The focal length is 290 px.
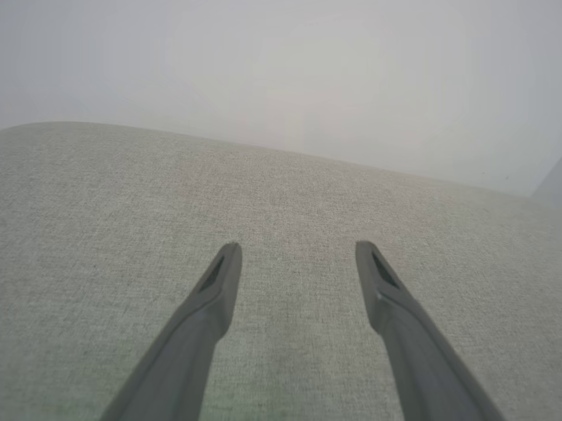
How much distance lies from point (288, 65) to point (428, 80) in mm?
257

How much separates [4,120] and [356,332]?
71.0 centimetres

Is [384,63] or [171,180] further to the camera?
[384,63]

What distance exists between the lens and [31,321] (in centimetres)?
15.1

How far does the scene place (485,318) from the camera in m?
0.186

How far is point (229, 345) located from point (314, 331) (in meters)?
0.047

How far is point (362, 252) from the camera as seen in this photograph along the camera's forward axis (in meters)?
0.094

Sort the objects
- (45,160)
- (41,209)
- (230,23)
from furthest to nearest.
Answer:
(230,23) > (45,160) > (41,209)

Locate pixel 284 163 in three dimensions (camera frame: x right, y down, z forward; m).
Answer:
(0.004, -0.053, 0.324)

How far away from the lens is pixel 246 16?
0.443m

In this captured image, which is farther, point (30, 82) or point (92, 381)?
point (30, 82)

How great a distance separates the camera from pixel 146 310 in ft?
0.534

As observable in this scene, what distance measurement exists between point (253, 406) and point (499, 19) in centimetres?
63.1

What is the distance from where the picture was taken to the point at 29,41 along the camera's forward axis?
461mm

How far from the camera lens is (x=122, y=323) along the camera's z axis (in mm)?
156

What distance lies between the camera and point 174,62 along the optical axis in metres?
0.483

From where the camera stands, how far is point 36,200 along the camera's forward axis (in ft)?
0.729

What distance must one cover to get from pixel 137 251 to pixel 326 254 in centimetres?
12.7

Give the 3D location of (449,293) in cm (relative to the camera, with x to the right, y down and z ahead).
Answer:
(12.0, 6.0, 19.9)

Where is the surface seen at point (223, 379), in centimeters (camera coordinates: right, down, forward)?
(-2.7, 8.1, 14.1)

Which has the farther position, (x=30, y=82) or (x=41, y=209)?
(x=30, y=82)

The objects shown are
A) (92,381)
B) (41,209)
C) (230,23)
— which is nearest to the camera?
(92,381)

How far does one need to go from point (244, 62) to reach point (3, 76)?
41.3cm
